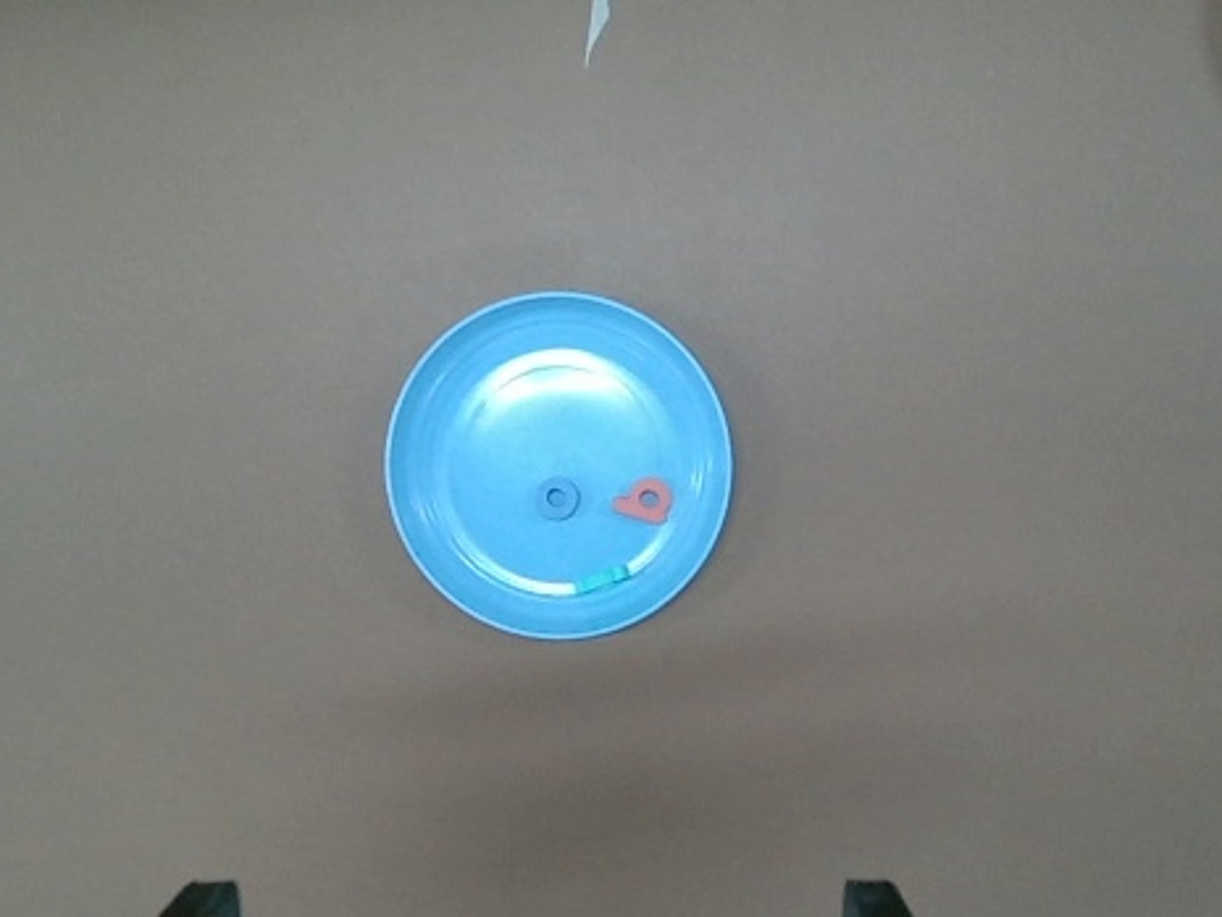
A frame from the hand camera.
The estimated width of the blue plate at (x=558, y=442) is twenty centimetres.
